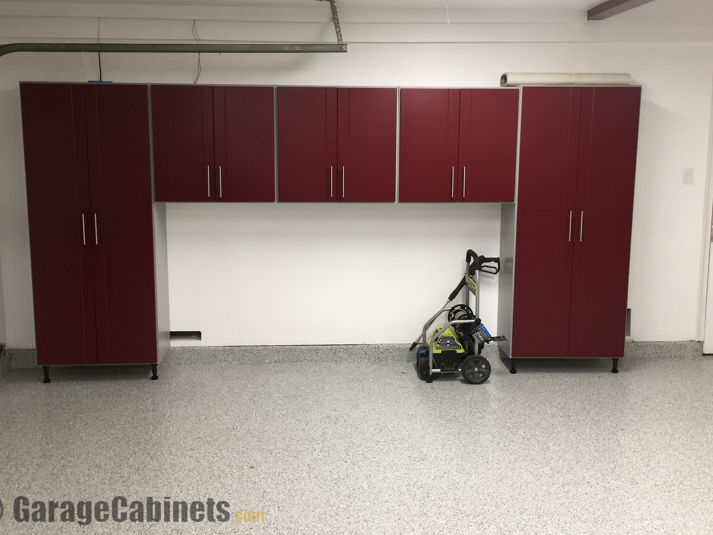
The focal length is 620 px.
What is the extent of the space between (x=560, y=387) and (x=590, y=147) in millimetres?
1750

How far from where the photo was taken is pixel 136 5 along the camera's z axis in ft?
14.6

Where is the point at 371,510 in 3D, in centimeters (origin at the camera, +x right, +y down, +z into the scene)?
(7, 117, 305)

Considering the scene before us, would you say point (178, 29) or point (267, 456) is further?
point (178, 29)

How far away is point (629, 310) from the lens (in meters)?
5.06

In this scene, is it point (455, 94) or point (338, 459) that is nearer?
point (338, 459)

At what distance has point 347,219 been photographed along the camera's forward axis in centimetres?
488

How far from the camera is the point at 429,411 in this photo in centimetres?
415

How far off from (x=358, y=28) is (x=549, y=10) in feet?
4.77

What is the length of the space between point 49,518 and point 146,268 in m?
1.93

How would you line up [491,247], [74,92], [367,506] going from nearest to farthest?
1. [367,506]
2. [74,92]
3. [491,247]

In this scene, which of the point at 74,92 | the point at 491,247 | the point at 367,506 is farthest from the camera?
the point at 491,247

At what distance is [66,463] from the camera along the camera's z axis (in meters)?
3.46

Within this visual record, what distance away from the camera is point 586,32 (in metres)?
4.68

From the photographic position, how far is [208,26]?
14.9 ft

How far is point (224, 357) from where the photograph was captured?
502 centimetres

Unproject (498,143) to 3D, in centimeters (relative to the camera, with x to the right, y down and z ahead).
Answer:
(103, -90, 448)

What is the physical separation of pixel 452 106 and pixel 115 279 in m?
2.74

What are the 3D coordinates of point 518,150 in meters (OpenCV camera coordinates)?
(1.18, -0.85, 4.48)

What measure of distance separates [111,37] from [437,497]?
3858 millimetres

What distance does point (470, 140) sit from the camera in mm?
4473

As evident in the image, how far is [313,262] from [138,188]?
142 cm

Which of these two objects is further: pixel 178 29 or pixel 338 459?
pixel 178 29
